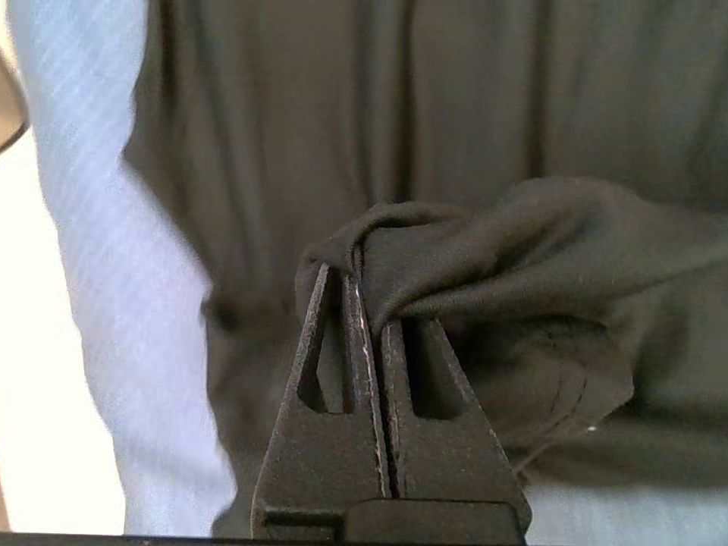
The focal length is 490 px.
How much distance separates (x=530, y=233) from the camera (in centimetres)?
15.0

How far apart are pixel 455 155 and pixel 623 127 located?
0.171 feet

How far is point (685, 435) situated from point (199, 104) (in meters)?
0.206

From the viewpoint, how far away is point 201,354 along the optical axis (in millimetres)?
207

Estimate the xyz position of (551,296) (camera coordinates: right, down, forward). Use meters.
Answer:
(0.054, 0.007, 0.147)

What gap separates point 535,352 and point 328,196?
0.089 meters

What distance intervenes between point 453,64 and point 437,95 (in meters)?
0.012

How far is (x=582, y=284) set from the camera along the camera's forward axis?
14.7 centimetres

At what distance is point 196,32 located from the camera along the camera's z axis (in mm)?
191

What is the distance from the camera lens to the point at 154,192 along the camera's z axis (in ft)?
0.646

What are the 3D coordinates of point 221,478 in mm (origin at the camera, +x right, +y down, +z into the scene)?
(-62, 89, 208)

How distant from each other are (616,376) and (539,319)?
0.027 metres

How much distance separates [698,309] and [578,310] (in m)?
0.037

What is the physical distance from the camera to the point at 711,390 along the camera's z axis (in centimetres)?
16.1

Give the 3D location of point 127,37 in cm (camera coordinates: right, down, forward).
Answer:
(-9.8, -9.8, 19.9)

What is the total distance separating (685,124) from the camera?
0.539 ft

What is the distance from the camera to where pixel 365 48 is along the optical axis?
0.589 ft

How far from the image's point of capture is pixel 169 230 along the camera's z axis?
0.203 meters
